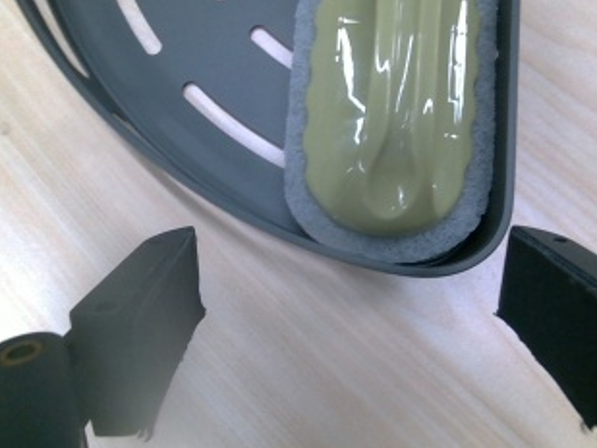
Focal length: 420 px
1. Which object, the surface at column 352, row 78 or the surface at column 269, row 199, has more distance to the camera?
surface at column 269, row 199
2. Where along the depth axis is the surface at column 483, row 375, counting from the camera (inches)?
6.8
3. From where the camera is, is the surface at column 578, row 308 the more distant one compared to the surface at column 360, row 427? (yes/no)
no
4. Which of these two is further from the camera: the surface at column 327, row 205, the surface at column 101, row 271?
surface at column 101, row 271
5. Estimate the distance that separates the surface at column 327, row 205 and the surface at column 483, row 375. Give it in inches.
3.9
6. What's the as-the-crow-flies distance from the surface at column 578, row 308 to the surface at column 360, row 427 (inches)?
5.0
